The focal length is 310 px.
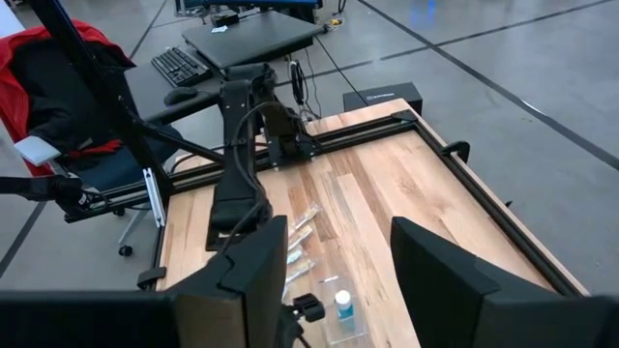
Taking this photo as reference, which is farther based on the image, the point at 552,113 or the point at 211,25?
the point at 552,113

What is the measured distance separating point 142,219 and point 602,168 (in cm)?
278.5

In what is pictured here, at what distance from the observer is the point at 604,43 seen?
110.07 inches

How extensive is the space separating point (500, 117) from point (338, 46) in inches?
80.89

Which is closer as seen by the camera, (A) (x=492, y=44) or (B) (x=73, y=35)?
(B) (x=73, y=35)

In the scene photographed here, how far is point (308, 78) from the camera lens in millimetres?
3216

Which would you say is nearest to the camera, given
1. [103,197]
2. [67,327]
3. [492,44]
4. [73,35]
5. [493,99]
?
[67,327]

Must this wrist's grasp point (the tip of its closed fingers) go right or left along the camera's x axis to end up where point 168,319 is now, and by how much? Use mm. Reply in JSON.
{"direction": "left", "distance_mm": 27}

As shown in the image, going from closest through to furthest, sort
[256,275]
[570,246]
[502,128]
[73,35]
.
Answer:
1. [256,275]
2. [73,35]
3. [570,246]
4. [502,128]

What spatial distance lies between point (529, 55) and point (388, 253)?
10.318 ft

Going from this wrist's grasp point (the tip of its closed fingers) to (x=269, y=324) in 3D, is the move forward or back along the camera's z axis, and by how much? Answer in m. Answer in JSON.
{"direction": "back", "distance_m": 0.028}

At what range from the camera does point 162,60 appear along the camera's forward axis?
1427 millimetres

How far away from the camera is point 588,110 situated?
2.173 meters

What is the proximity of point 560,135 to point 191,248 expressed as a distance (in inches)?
93.30

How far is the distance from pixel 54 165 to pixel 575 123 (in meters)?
3.099

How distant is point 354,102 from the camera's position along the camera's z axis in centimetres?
235.2

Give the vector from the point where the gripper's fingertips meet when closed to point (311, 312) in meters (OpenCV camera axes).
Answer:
(-0.007, 0.183, 0.347)

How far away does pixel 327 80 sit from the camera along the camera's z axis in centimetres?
311.9

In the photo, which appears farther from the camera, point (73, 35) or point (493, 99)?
point (493, 99)

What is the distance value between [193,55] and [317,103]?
153.5 cm

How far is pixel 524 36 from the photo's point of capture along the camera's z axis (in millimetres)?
3145

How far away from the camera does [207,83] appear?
1217 mm

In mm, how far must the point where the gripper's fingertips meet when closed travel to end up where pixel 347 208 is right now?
639

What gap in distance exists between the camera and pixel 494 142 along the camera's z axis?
6.877 ft

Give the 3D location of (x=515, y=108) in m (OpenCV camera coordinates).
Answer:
(1.533, -0.493, 2.321)

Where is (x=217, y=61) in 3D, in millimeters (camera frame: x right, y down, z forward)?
(-352, -431, 1188)

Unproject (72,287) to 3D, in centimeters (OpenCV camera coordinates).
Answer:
(-129.8, 61.7, 169.4)
